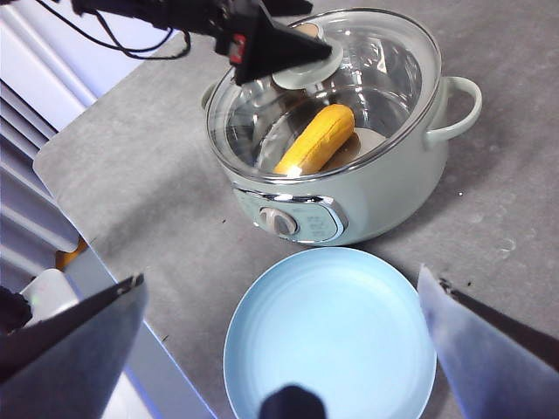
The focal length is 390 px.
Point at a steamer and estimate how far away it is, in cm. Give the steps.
Position in the image: (392, 192)
Endpoints: (240, 203), (440, 52)
Size in pixels = √((440 - 240)² + (203 - 52)²) = 251 px
Actual size ≈ 23.5 cm
Distance from the camera = focal length × actual size / size in pixels = 390 × 23.5 / 251 = 36.5 cm
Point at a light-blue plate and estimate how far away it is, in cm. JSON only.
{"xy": [327, 332], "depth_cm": 39.2}
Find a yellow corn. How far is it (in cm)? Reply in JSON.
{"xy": [317, 140], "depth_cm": 42.9}
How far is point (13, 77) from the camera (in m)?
1.239
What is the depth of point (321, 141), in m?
0.430
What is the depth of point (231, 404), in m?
0.367
